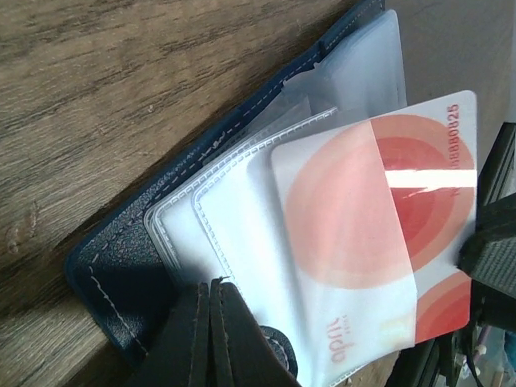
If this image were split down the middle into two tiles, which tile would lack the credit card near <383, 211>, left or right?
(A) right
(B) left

B

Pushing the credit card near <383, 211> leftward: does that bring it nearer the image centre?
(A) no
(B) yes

B

